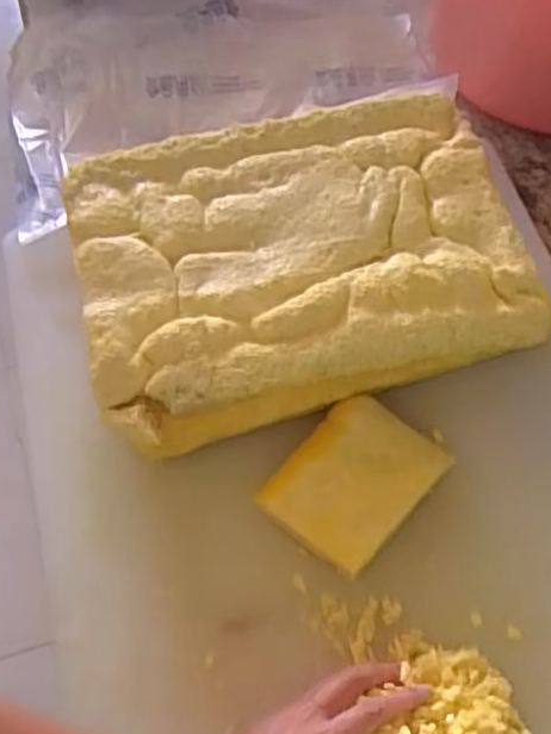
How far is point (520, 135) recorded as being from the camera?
837 millimetres

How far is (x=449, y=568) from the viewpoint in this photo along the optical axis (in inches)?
22.29

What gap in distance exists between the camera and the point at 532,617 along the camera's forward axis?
534 mm

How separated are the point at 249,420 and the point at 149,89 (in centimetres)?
48.3

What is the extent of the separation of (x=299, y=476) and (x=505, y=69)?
0.583 m

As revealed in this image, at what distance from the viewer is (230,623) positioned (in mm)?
556

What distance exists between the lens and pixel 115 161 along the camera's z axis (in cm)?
69.5

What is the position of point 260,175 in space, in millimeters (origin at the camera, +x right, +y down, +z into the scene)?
(-10, -156, 669)

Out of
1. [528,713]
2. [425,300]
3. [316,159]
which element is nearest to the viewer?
[528,713]

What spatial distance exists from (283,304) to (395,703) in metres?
0.294

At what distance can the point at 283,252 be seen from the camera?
2.039ft

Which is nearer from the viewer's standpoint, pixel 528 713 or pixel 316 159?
pixel 528 713

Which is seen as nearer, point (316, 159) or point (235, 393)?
point (235, 393)

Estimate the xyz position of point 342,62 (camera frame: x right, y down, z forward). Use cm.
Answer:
(8.1, -34.5, 92.6)

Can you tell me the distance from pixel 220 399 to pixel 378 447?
12.5 cm

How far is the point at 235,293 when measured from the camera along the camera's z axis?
599mm

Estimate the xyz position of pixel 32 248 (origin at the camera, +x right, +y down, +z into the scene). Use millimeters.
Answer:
(-221, -105, 752)

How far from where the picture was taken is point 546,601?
535 mm

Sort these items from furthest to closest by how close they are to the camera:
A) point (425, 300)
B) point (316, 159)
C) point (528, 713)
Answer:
point (316, 159)
point (425, 300)
point (528, 713)

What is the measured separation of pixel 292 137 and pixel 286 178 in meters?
0.045

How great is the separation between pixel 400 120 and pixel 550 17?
0.229 m

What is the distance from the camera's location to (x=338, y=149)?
2.233ft
